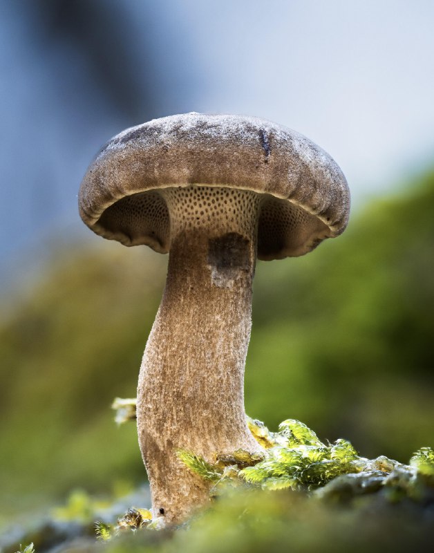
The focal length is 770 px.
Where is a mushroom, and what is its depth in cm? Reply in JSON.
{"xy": [209, 267], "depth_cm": 12.2}
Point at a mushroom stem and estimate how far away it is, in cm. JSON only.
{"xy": [198, 347], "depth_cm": 11.9}
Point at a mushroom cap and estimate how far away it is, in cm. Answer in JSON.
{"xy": [215, 164], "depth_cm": 10.7}
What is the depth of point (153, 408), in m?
0.118
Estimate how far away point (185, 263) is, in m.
0.123
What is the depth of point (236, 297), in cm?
12.3
